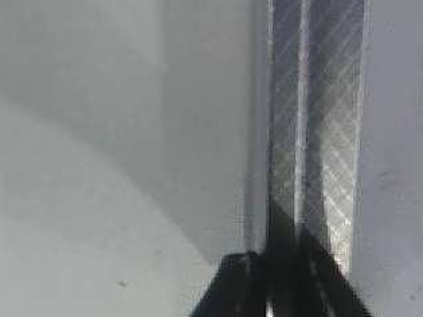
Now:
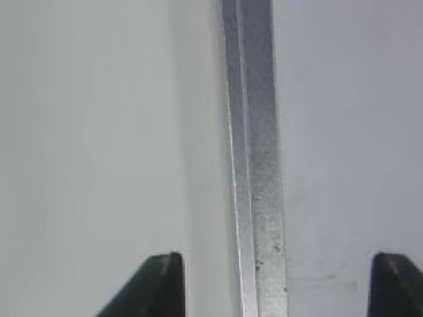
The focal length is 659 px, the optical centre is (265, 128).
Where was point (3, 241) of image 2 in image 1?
out of view
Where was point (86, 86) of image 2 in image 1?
out of view
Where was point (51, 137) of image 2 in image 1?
out of view
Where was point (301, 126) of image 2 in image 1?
[413, 29]
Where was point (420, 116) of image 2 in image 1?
out of view
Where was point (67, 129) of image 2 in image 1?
out of view
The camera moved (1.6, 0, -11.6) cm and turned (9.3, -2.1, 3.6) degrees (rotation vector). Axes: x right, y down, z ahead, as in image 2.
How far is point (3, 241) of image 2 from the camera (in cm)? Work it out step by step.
Match in image 1: out of view, so can't triangulate
Depth by eye ≈ 22.5 cm
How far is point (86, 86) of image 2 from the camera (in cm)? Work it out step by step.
Match in image 1: out of view, so can't triangulate
Depth by eye ≈ 21.7 cm
